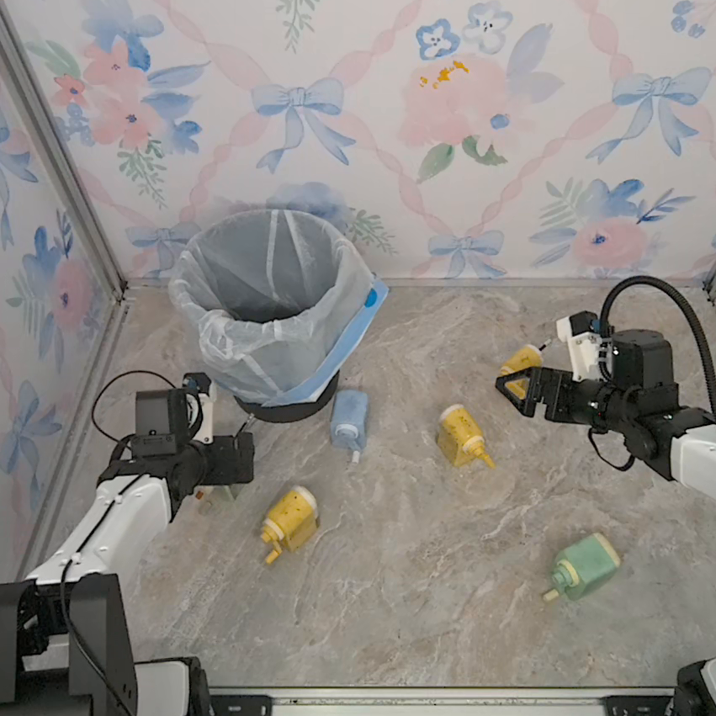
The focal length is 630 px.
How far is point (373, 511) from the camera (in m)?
0.94
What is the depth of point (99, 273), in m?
1.21
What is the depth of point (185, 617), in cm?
84.4
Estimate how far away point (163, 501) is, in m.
0.62
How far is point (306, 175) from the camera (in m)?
1.08
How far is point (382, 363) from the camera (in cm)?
110.8
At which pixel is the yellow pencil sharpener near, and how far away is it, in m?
(291, 523), 0.848 m
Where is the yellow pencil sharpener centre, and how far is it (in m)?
(459, 437), 0.932 m
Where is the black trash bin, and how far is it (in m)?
(274, 415), 1.034 m
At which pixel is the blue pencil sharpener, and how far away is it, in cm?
(351, 409), 95.9 cm
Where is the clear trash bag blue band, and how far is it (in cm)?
(284, 298), 103.1 cm
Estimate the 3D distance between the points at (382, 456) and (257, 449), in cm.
20.0
